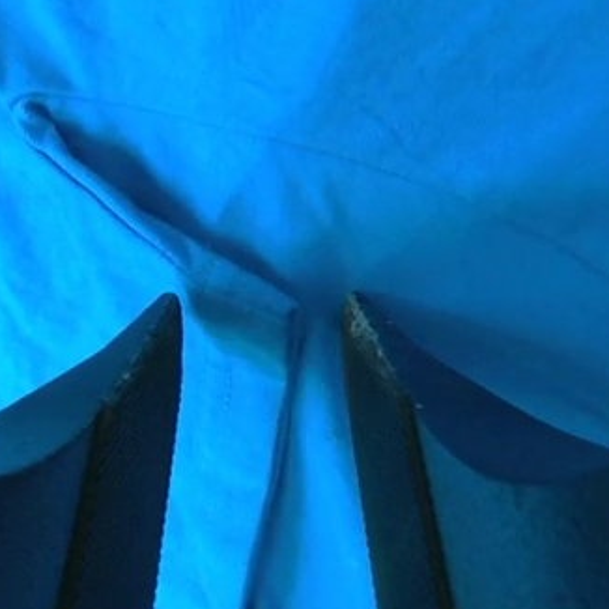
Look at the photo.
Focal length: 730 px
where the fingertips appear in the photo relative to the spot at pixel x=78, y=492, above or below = above
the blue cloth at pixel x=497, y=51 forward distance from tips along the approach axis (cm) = 1.4
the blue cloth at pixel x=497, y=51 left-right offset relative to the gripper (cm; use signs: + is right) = 3.8
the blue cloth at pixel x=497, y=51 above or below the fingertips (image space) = above
